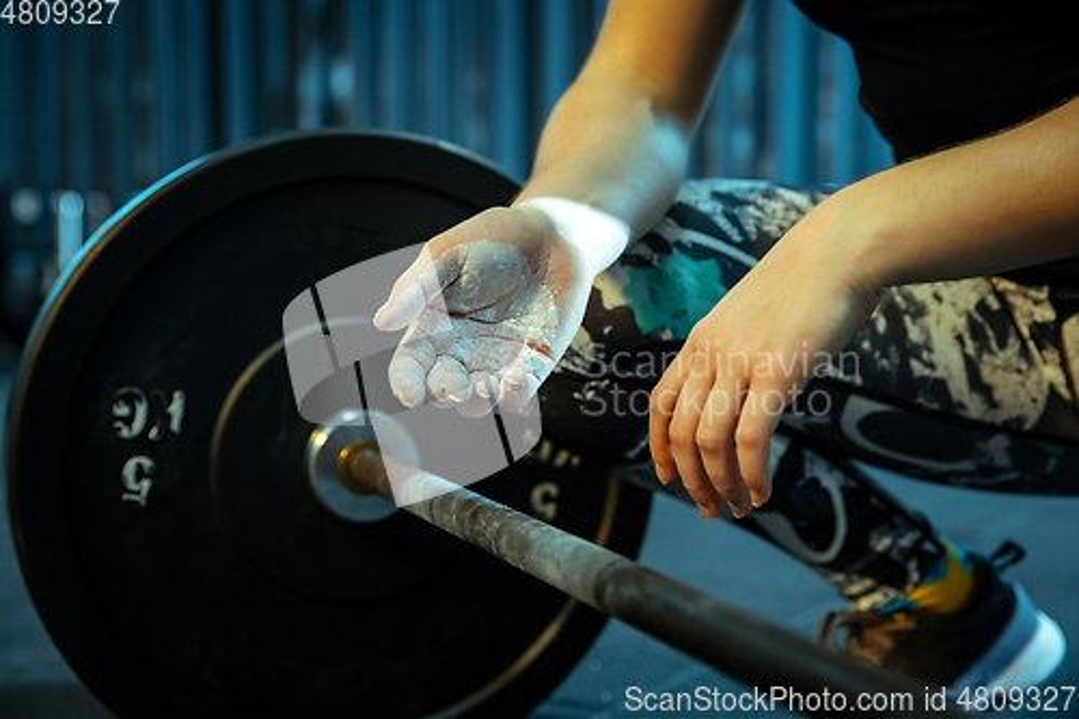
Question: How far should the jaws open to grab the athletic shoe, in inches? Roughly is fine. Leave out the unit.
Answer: 4

